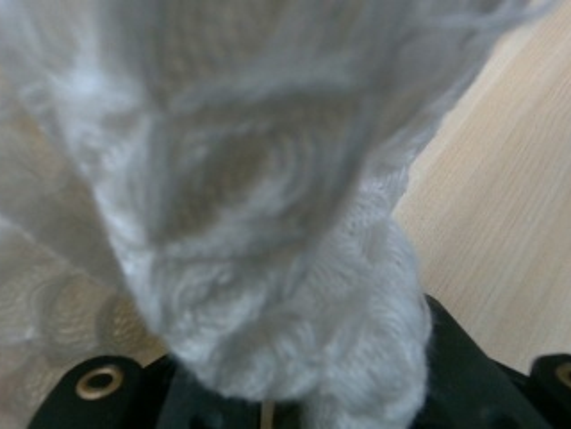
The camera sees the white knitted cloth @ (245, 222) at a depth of 6 cm.
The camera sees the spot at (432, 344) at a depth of 7 cm.
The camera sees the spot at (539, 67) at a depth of 22 cm.
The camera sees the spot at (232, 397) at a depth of 6 cm.
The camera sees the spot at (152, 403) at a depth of 6 cm.
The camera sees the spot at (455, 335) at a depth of 7 cm.
